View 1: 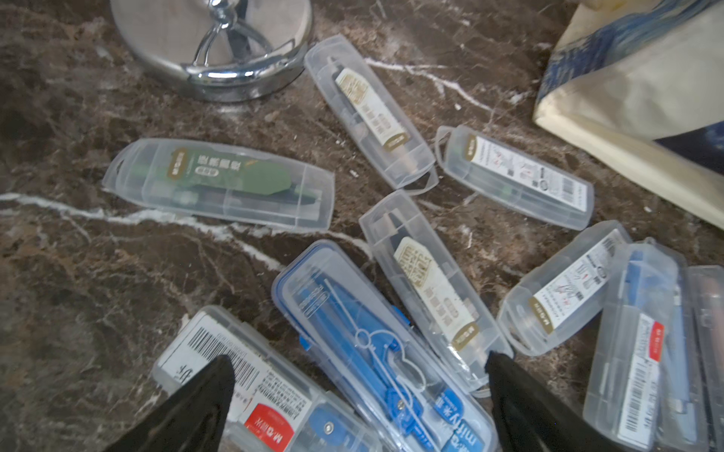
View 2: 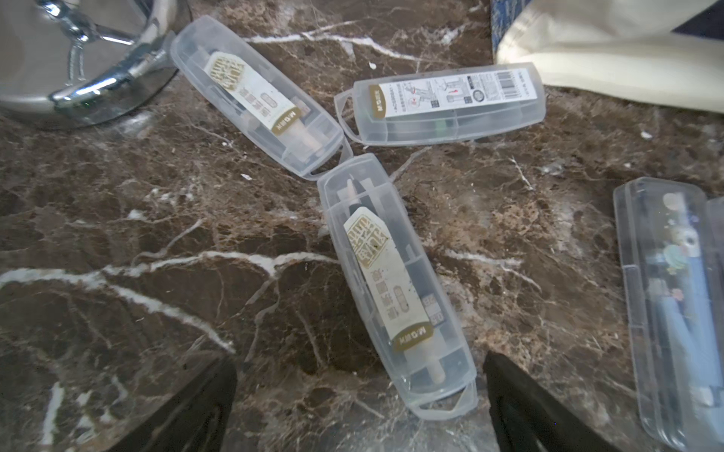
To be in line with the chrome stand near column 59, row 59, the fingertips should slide 7.5in to the left.
